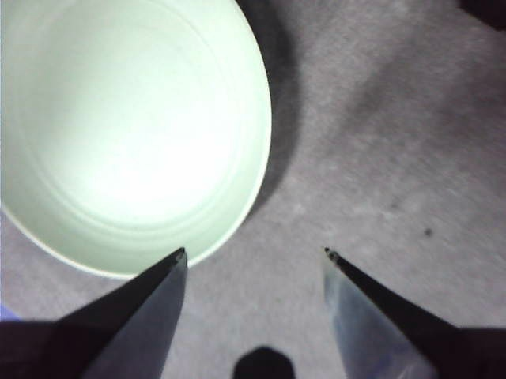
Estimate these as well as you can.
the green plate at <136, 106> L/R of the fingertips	left
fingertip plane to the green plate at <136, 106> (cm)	11.6
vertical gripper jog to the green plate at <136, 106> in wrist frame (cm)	up: 3.8
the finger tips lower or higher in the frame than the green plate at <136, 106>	lower
